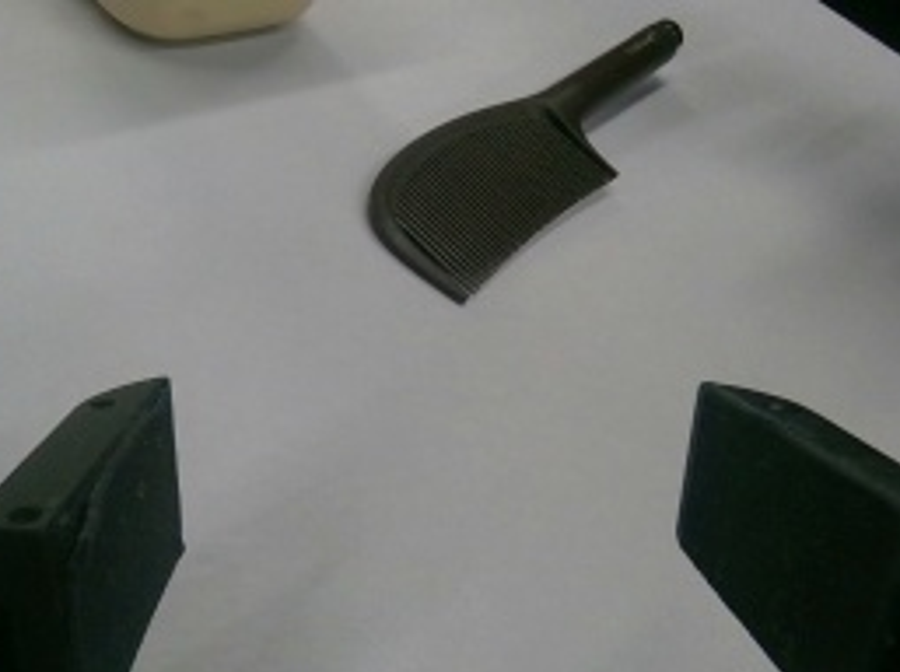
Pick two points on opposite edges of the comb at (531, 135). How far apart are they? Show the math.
Physical size: about 4.8 cm
Edge pixels: (502, 101), (583, 198)
Size in the image = sqrt((583 - 502)^2 + (198 - 101)^2) = 126 px
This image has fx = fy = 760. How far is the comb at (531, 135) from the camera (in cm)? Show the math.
Depth = focal length * physical size / size in the image = 760 * 4.8 / 126 = 29.0 cm
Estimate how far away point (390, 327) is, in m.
0.21
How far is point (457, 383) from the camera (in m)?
0.21
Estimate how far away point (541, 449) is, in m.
0.21
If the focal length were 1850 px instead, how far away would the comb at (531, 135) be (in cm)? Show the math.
Depth = focal length * physical size / size in the image = 1850 * 4.8 / 126 = 70.5 cm
